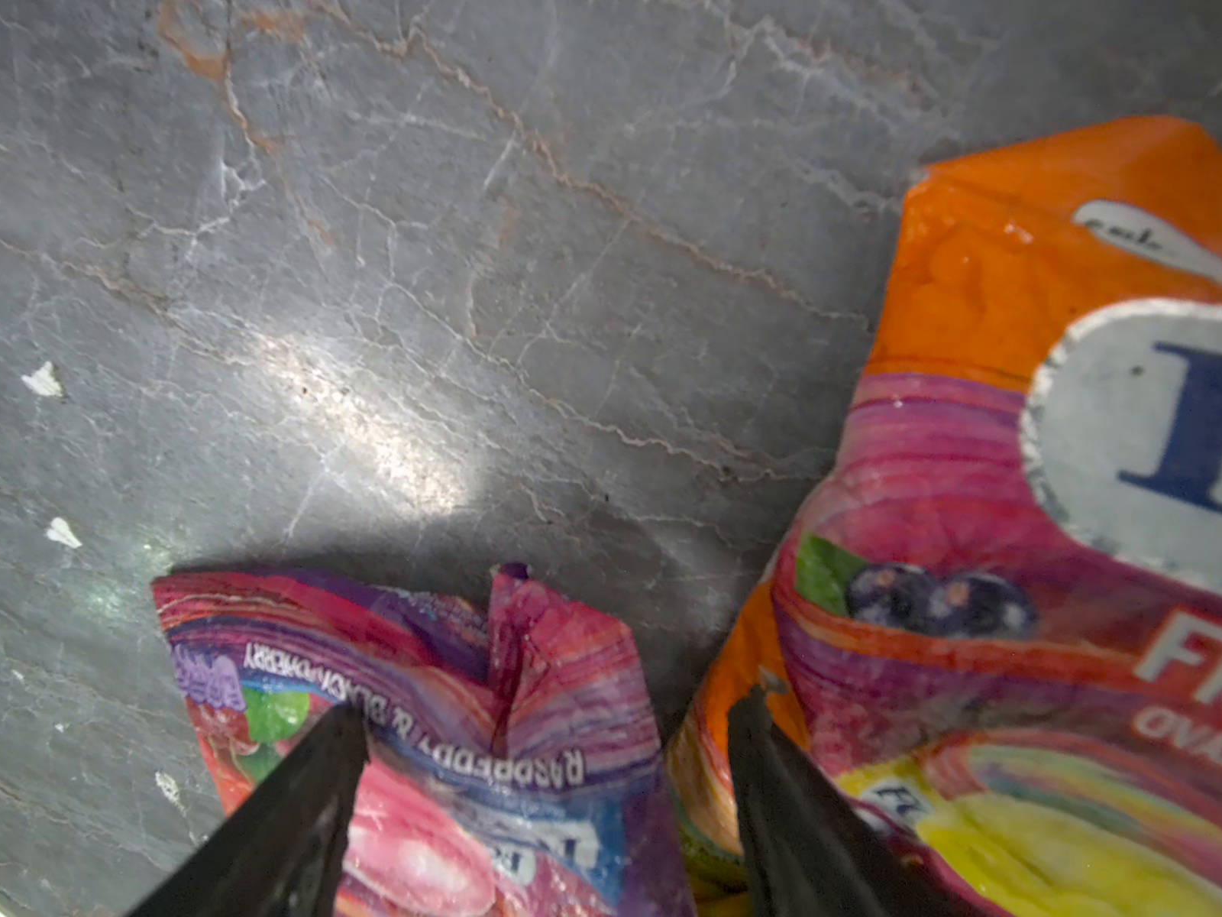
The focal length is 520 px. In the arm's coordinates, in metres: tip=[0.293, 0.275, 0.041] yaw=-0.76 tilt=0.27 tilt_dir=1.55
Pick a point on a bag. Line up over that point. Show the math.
Bag: pixel (996, 616)
Where the gripper would land: (533, 736)
Offset right in the image ≈ 0.070 m
Offset up in the image ≈ 0.029 m
Image right, in the arm's axes = (cos(yaw), sin(yaw)) = (cos(-0.76), sin(-0.76)) = (0.725, -0.689)
Image up, in the arm's axes = (-sin(yaw), cos(yaw)) = (0.689, 0.725)
Move = offset right × image right + offset up × image up = 0.070 × (0.725, -0.689) + 0.029 × (0.689, 0.725) = (0.071, -0.027) m
Goal = tip + move = (0.293, 0.275) + (0.071, -0.027) = (0.364, 0.248) m
Distance to move = √(0.071² + (-0.027)²) = 0.076 m
Lined up before the move (within 0.02 m)? 0.076 ≥ 0.02, so no
